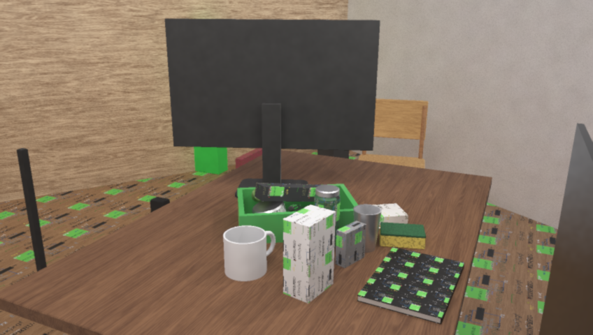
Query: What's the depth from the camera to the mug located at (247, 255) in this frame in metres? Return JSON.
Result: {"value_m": 1.02}
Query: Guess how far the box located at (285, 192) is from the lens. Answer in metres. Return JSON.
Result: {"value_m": 1.27}
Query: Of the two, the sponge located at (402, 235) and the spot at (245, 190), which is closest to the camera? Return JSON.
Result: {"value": "sponge located at (402, 235)"}
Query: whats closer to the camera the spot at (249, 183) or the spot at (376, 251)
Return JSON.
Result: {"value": "spot at (376, 251)"}
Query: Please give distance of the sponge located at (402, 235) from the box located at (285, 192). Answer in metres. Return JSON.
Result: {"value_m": 0.31}
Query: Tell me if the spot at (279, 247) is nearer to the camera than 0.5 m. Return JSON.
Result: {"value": false}
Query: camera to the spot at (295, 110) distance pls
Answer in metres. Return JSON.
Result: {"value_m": 1.48}
